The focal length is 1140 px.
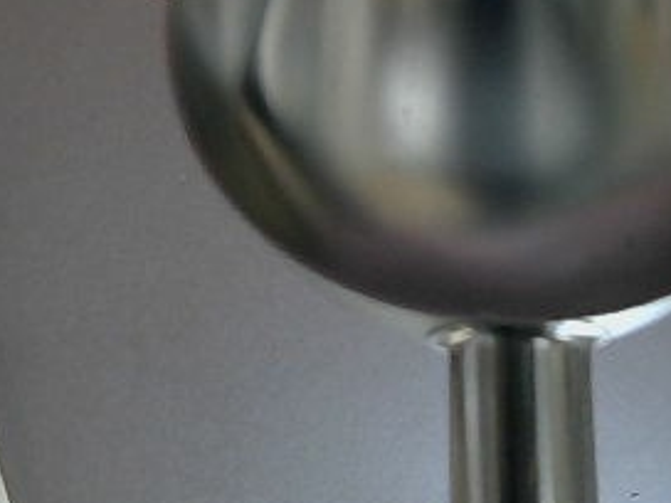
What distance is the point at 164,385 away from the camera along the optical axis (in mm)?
383

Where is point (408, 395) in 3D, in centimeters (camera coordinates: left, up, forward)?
(-2.5, -4.9, 39.7)

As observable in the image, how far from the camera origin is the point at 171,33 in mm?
143

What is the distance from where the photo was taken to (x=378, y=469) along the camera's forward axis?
16.52 inches

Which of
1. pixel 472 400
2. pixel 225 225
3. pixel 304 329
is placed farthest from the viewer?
pixel 304 329

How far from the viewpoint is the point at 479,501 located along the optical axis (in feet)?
0.361

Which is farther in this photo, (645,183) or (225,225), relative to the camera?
(225,225)

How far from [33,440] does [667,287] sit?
1.016ft

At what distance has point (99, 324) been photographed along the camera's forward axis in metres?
0.363

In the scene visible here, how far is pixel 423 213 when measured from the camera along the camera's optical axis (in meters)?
0.122

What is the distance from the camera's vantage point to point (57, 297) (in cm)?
35.5

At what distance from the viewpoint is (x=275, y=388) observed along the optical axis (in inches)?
15.31

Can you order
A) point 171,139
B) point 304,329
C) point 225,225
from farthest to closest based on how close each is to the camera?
point 304,329 → point 225,225 → point 171,139

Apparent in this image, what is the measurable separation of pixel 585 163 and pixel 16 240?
0.249m

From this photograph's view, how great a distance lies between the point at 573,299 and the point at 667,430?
0.327m

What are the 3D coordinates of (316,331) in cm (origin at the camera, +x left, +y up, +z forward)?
(0.6, -2.6, 37.4)

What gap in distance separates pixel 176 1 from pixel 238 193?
0.027 m

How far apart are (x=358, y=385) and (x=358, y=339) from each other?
0.072ft

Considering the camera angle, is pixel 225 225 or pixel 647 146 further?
pixel 225 225

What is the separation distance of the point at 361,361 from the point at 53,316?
99mm

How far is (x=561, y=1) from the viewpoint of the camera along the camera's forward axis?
0.125m

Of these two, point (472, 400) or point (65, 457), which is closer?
point (472, 400)

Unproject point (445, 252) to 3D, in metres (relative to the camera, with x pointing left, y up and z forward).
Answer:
(-0.012, 0.000, 0.120)
